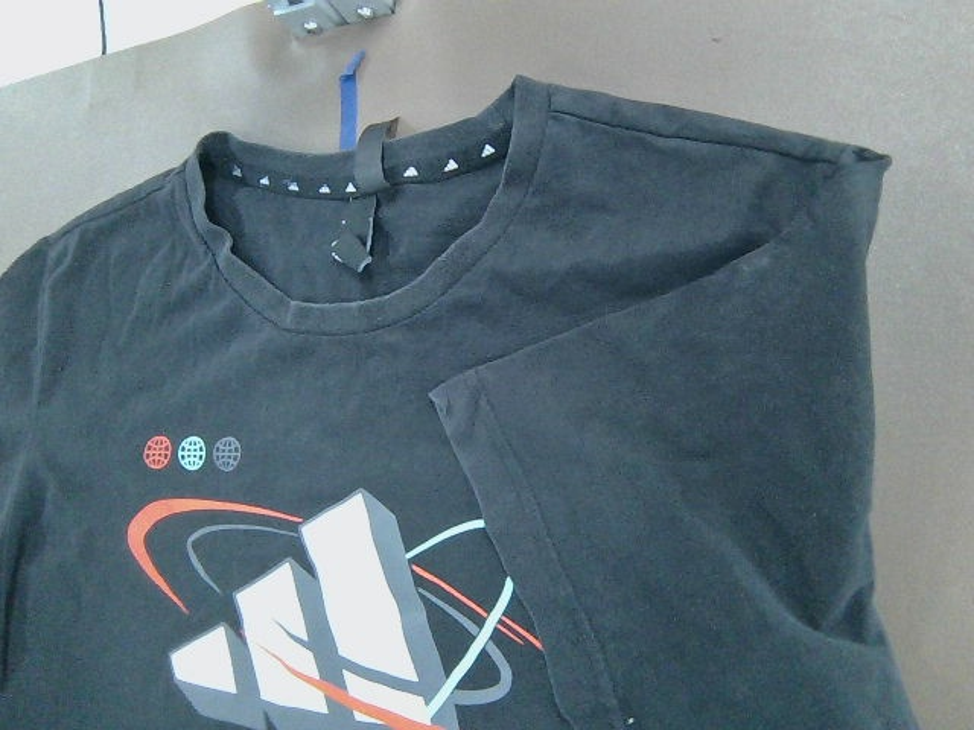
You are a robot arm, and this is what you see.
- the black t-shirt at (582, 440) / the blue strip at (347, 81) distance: 9.1 inches.
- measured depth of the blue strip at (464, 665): 11.7 inches.
